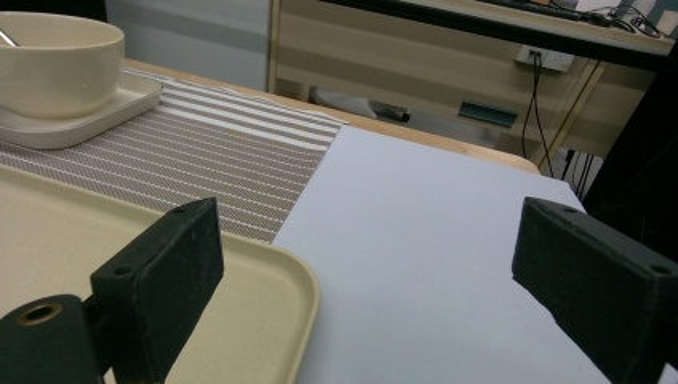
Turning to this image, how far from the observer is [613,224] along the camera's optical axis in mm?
1090

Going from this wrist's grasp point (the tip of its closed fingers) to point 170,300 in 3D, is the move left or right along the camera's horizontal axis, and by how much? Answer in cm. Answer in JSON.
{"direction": "left", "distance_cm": 4.2}

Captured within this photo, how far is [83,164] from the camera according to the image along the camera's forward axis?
0.835 ft

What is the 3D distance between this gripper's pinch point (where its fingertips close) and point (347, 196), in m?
0.17

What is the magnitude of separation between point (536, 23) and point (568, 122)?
0.45 meters

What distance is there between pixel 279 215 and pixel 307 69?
1.30 m

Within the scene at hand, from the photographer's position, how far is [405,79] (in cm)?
134.8

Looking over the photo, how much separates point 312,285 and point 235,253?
0.05 meters

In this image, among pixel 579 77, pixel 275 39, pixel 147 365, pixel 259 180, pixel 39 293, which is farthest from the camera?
pixel 275 39

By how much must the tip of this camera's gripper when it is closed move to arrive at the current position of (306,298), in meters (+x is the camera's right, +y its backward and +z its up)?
(-0.026, -0.069, -0.049)

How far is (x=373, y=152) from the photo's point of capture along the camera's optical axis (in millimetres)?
349

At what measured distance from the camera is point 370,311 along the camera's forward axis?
18.9 centimetres

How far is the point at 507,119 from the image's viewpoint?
1325mm

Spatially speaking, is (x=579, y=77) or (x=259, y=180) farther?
(x=579, y=77)

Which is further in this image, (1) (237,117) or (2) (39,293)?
(1) (237,117)

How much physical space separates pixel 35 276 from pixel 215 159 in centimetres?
14.7

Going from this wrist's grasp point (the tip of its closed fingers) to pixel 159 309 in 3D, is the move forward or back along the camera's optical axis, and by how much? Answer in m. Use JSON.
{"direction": "back", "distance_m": 0.048}

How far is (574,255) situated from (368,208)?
0.633 ft

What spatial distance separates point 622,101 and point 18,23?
5.140ft

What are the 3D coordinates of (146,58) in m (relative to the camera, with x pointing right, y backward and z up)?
(-0.853, -1.533, 0.591)

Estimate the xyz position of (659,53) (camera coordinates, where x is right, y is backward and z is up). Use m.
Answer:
(0.821, -0.885, 0.352)

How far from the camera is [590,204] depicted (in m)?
1.14

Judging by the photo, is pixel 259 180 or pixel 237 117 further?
pixel 237 117

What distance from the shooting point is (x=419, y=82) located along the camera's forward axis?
52.83 inches

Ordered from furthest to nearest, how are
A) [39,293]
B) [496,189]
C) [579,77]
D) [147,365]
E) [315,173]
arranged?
[579,77]
[496,189]
[315,173]
[39,293]
[147,365]

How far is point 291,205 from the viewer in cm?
25.6

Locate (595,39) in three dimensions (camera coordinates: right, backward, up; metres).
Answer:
(0.708, -0.949, 0.419)
